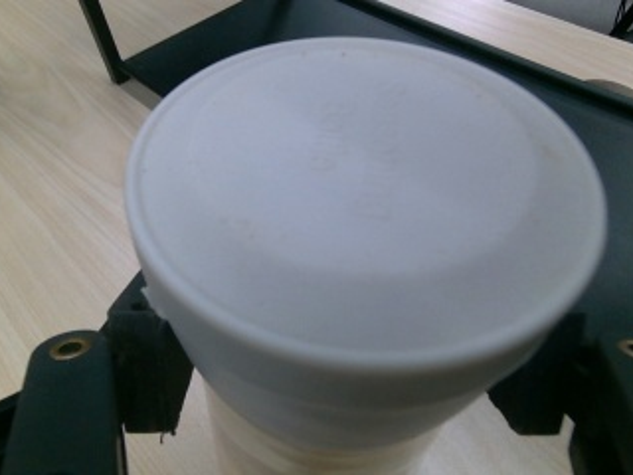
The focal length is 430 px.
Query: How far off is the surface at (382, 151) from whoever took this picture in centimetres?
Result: 6.4cm
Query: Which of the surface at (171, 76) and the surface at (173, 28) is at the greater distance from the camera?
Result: the surface at (173, 28)
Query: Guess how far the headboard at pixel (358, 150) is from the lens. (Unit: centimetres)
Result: not found
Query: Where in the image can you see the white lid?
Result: (362, 198)
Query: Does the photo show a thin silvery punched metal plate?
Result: no
